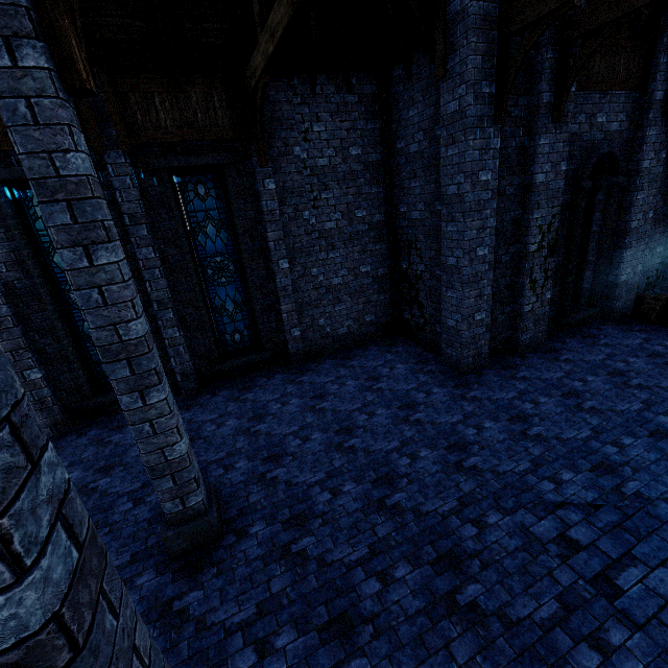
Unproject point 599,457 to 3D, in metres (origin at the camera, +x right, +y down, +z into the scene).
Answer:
(4.25, 1.98, 5.35)

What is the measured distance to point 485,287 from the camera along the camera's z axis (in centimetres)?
760

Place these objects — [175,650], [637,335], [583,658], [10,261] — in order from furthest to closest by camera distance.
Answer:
[637,335] > [10,261] > [175,650] > [583,658]

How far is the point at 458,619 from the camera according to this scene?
3576mm

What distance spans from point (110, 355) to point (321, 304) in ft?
21.4

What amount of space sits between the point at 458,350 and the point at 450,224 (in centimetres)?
292

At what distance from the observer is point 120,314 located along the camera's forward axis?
3535 millimetres

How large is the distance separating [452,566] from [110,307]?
494 cm

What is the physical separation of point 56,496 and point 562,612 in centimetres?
474

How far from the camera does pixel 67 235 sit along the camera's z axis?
10.4ft

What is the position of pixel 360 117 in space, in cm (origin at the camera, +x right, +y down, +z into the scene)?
(69, -558, 860)

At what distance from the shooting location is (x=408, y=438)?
630cm

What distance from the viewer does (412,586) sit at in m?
3.93

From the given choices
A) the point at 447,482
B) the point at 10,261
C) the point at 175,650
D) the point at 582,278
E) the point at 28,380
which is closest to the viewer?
the point at 175,650

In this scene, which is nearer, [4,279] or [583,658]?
[583,658]

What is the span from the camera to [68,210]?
10.3 ft

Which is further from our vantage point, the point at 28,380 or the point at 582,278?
the point at 582,278

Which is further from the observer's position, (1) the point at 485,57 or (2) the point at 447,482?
(1) the point at 485,57

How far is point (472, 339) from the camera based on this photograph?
791 cm

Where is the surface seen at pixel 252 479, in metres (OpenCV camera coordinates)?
(-1.43, 2.53, 5.81)

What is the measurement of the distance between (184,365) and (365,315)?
17.6ft

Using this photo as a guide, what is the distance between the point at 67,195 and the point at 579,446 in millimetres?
7752

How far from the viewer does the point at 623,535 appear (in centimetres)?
419
